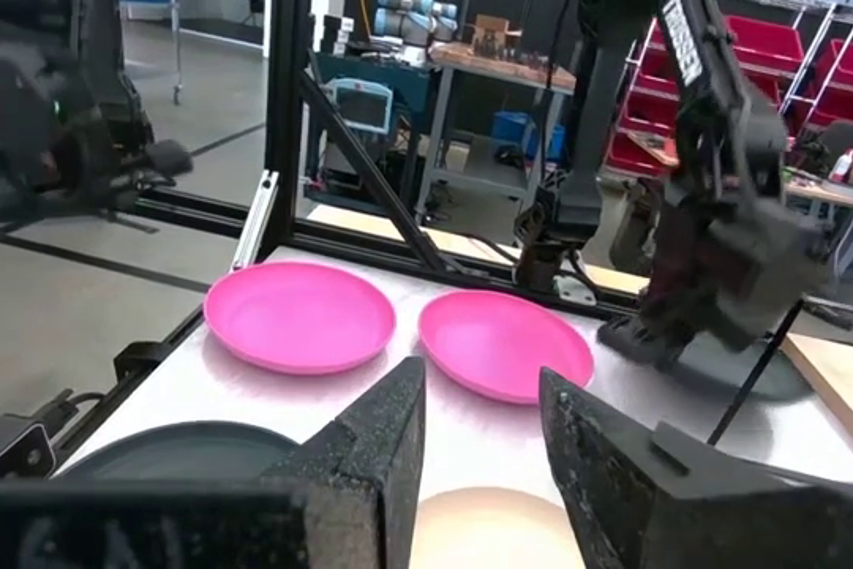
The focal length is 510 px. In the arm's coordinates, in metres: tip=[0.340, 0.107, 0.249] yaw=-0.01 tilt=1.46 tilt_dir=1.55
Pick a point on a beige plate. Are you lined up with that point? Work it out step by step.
Beige plate: pixel (495, 528)
Where the gripper would land if lowered vertically: below the picture
Offset right in the picture ≈ 0.072 m
Offset up in the picture ≈ 0.155 m
Picture right, in the arm's axes = (cos(yaw), sin(yaw)) = (cos(-0.01), sin(-0.01)) = (1.000, -0.010)
Picture up, in the arm's axes = (-sin(yaw), cos(yaw)) = (0.010, 1.000)
Move = offset right * picture right + offset up * picture up = 0.072 * (1.000, -0.010) + 0.155 * (0.010, 1.000) = (0.074, 0.154) m
Goal = tip + move = (0.340, 0.107) + (0.074, 0.154) = (0.414, 0.261) m
Length of the move = sqrt(0.074^2 + 0.154^2) = 0.171 m
Lined up (within 0.02 m)? 0.171 >= 0.02, so no
